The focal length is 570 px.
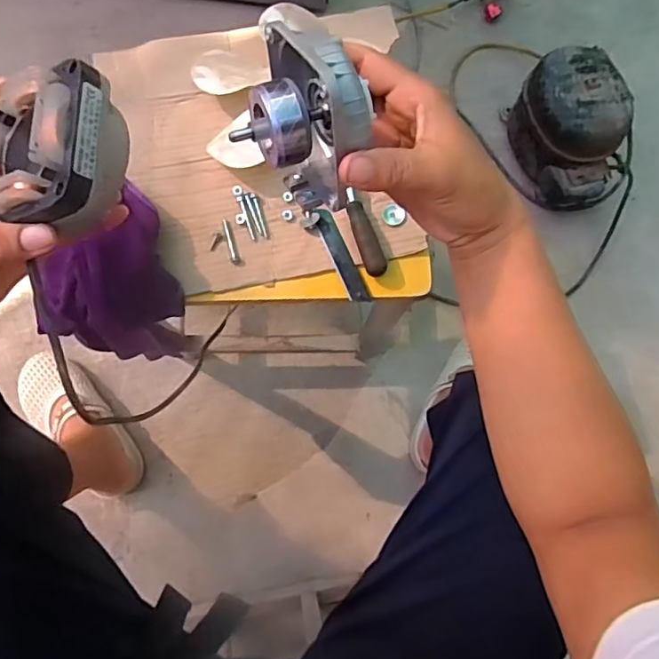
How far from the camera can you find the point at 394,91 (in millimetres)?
313

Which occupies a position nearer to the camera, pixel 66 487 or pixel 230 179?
pixel 230 179

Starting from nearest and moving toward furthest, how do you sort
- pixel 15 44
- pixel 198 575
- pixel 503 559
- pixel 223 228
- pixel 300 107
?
pixel 300 107 → pixel 503 559 → pixel 223 228 → pixel 198 575 → pixel 15 44

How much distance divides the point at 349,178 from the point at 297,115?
0.132 feet

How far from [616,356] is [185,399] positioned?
0.71 meters

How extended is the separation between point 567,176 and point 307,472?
619 millimetres

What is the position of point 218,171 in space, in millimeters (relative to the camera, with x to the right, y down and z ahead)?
(-105, -148, 519)

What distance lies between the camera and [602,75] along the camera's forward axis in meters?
0.83

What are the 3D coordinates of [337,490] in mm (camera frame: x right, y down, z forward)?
(12, 244, 891)

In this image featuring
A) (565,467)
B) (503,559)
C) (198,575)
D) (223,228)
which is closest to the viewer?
(565,467)

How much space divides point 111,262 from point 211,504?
52.6cm

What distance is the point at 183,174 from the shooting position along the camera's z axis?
1.703 feet

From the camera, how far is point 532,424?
1.167ft

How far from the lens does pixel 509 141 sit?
992mm

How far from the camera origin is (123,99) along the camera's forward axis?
0.53 m

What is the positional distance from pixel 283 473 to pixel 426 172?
2.250ft

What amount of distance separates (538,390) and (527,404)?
0.038 feet

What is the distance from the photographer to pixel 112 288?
0.46m

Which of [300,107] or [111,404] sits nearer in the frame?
[300,107]

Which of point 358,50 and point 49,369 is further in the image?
point 49,369

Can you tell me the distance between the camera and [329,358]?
36.62 inches

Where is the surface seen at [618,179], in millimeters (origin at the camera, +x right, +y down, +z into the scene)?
(461, -240, 900)

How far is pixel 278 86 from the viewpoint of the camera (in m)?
0.27
